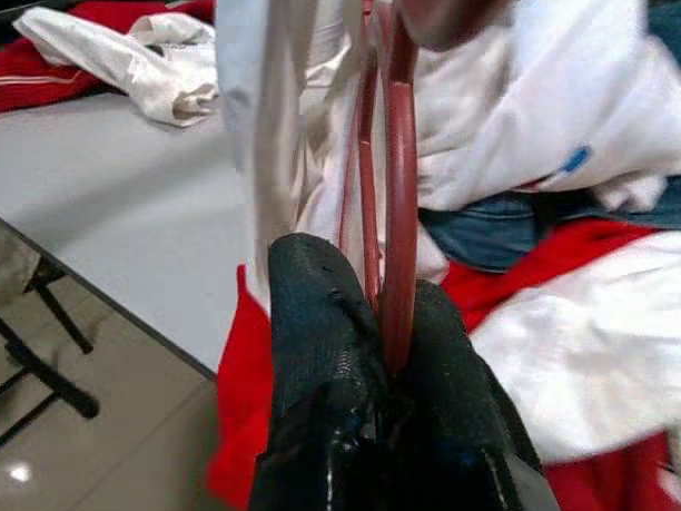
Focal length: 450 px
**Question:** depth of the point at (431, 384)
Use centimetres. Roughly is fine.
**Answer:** 6 centimetres.

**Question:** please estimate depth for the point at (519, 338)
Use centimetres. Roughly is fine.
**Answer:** Maybe 19 centimetres.

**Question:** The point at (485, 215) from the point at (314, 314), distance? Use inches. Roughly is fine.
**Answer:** My estimate is 8 inches.

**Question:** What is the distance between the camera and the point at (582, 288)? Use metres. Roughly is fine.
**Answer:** It's roughly 0.22 metres from the lens.

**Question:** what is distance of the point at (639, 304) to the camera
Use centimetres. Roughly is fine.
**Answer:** Somewhere near 19 centimetres.

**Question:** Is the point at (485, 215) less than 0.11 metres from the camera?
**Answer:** no

